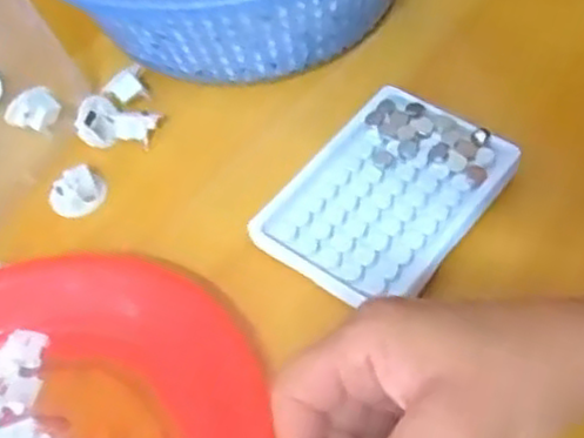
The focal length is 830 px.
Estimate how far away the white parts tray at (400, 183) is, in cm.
46.5
